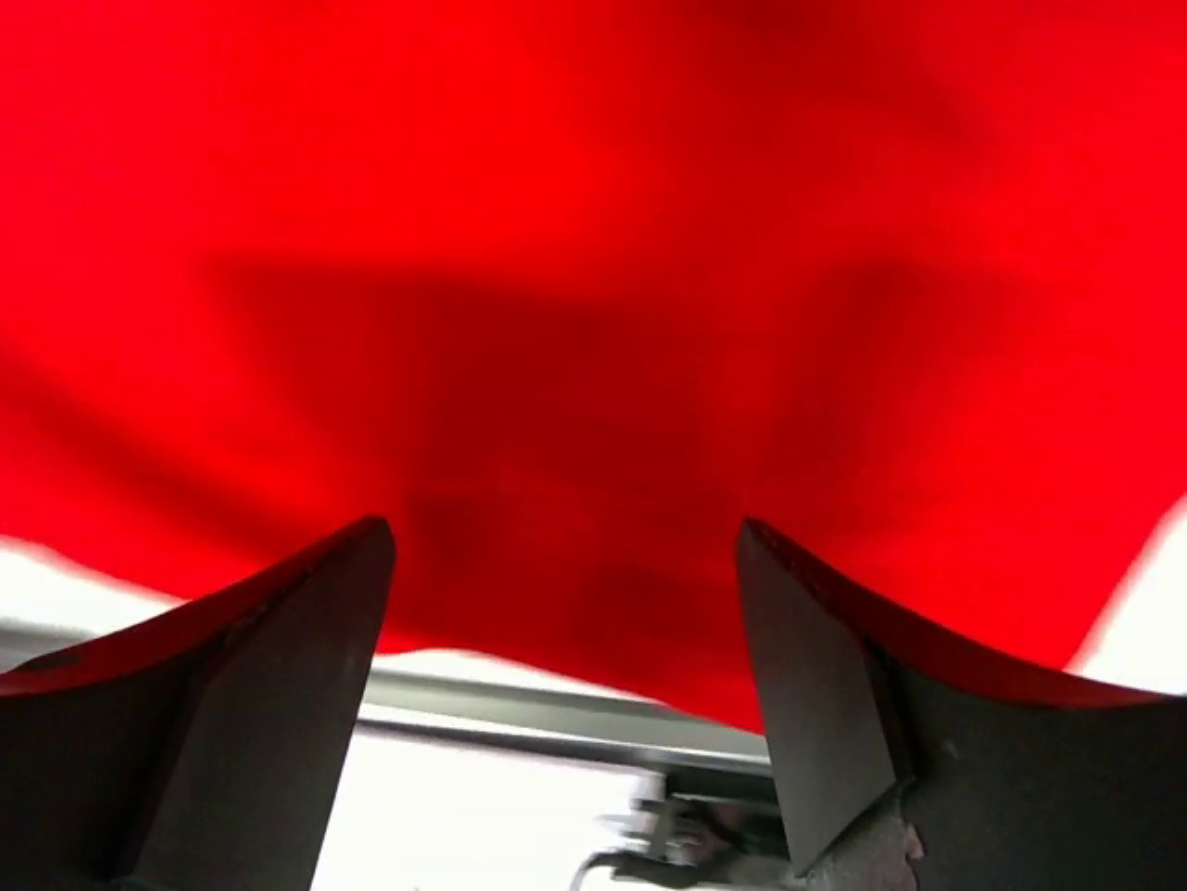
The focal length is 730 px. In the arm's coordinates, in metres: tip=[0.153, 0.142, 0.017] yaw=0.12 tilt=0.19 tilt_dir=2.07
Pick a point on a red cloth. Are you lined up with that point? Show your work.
Red cloth: at (559, 286)
Going straight down, the gripper lands at: (568, 500)
Gap right in the image ≈ -0.001 m
Gap up in the image ≈ 0.051 m
Image right, in the arm's axes = (cos(yaw), sin(yaw)) = (cos(0.12), sin(0.12)) = (0.993, 0.120)
Image up, in the arm's axes = (-sin(yaw), cos(yaw)) = (-0.120, 0.993)
Move = gap right × image right + gap up × image up = -0.001 × (0.993, 0.120) + 0.051 × (-0.120, 0.993) = (-0.007, 0.051) m
Target = tip + move = (0.153, 0.142) + (-0.007, 0.051) = (0.146, 0.193) m
Length of the move = √((-0.007)² + 0.051²) = 0.051 m
Lined up (within 0.02 m)? 0.051 ≥ 0.02, so no
